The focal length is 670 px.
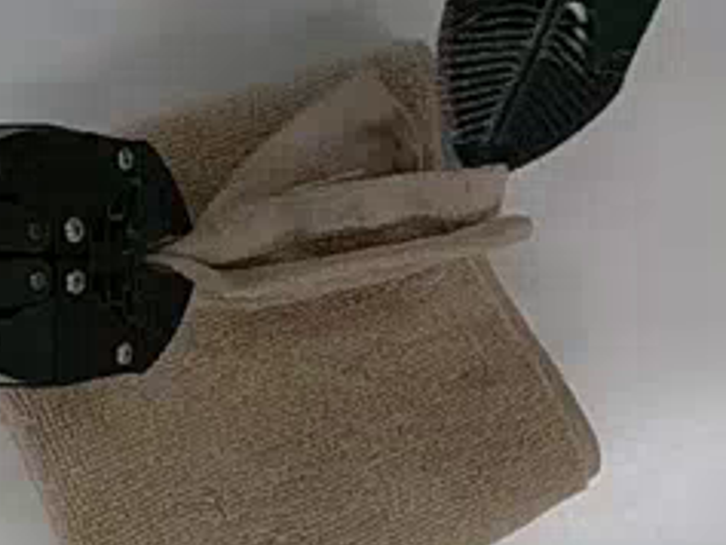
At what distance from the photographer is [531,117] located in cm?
19.2

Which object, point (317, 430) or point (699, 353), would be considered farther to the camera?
point (699, 353)

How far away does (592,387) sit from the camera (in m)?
0.311

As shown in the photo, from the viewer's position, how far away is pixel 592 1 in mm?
168

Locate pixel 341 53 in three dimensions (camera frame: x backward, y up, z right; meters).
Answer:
(-0.262, 0.087, -0.008)

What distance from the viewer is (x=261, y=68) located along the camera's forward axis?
0.256 meters

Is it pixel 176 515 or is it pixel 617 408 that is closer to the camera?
pixel 176 515

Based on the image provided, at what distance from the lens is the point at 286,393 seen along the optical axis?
25.4 cm

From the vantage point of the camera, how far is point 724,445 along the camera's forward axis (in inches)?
13.11

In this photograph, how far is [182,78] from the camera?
251mm

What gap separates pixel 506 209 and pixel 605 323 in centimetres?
7.5

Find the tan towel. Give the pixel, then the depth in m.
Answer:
[323, 445], 0.254 m

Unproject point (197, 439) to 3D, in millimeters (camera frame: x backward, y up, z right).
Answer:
(-247, -60, -59)

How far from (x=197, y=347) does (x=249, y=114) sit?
0.287 feet

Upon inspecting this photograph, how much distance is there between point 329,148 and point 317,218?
0.138 ft

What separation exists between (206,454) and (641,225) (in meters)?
0.214

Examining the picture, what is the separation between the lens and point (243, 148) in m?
0.247
